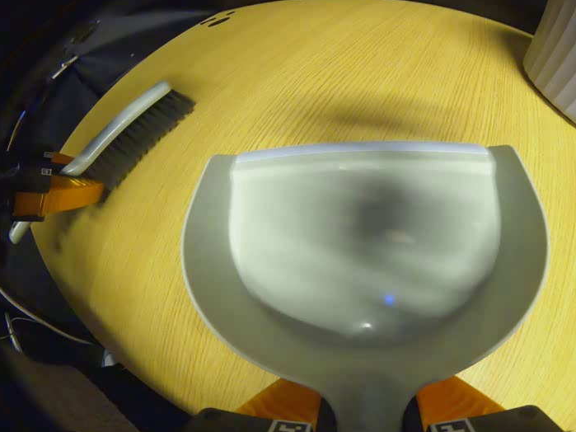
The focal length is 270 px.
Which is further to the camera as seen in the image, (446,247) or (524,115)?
(524,115)

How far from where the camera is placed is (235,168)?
0.189 meters

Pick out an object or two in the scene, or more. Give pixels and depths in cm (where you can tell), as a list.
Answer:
- grey-brown floor (77, 413)
- dustpan (366, 252): 14.9 cm

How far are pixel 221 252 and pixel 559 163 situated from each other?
306 millimetres

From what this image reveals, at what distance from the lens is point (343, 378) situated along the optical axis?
9.7 centimetres

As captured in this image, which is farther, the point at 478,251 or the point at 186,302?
the point at 186,302

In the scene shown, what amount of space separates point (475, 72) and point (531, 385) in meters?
0.374

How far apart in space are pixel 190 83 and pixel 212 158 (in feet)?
0.846

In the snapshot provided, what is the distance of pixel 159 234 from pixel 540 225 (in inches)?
11.48

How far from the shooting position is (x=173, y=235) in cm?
22.9

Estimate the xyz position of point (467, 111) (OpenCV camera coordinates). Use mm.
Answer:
(161, -123, 193)

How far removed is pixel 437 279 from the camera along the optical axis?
0.420ft

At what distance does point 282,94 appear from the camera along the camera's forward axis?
0.258 metres

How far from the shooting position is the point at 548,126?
162 mm

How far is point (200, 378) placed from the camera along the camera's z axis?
17.6 cm

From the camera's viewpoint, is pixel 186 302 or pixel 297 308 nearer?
pixel 297 308

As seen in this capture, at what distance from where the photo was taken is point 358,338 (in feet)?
0.419

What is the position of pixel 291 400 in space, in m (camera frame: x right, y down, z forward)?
(-0.006, 0.086, 0.086)
